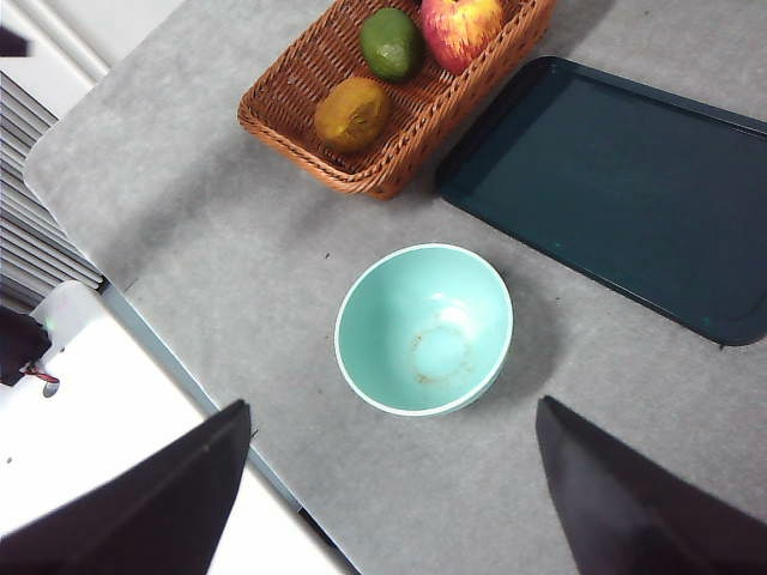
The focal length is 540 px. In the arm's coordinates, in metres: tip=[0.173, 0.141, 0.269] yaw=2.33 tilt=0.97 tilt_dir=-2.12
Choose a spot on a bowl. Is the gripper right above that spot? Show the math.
Bowl: at (423, 330)
Where the gripper would land: (538, 540)
Offset right in the picture ≈ -0.064 m
Offset up in the picture ≈ 0.145 m
Picture right, in the arm's axes = (cos(yaw), sin(yaw)) = (cos(2.33), sin(2.33)) = (-0.688, 0.725)
Picture up, in the arm's axes = (-sin(yaw), cos(yaw)) = (-0.725, -0.688)
Move = offset right × picture right + offset up × picture up = -0.064 × (-0.688, 0.725) + 0.145 × (-0.725, -0.688) = (-0.061, -0.146) m
Target = tip + move = (0.173, 0.141) + (-0.061, -0.146) = (0.112, -0.005) m
Length of the move = √((-0.061)² + (-0.146)²) = 0.158 m
Lined up (within 0.02 m)? 0.158 ≥ 0.02, so no
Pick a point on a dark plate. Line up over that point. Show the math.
Dark plate: at (623, 191)
Where the gripper would land: (538, 540)
Offset right in the picture ≈ 0.094 m
Offset up in the picture ≈ 0.231 m
Picture right, in the arm's axes = (cos(yaw), sin(yaw)) = (cos(2.33), sin(2.33)) = (-0.688, 0.725)
Picture up, in the arm's axes = (-sin(yaw), cos(yaw)) = (-0.725, -0.688)
Move = offset right × picture right + offset up × picture up = 0.094 × (-0.688, 0.725) + 0.231 × (-0.725, -0.688) = (-0.232, -0.091) m
Target = tip + move = (0.173, 0.141) + (-0.232, -0.091) = (-0.059, 0.050) m
Length of the move = √((-0.232)² + (-0.091)²) = 0.249 m
Lined up before the move (within 0.02 m)? 0.249 ≥ 0.02, so no
